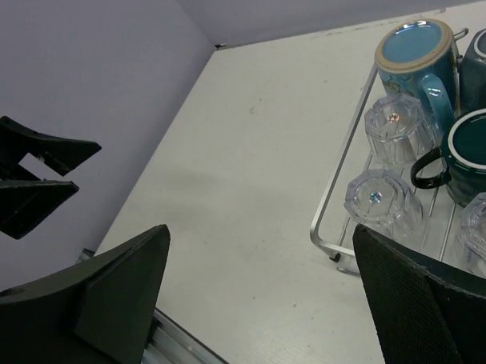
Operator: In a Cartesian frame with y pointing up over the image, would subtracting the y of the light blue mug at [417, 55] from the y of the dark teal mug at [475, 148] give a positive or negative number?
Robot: Negative
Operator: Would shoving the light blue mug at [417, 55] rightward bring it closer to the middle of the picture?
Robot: No
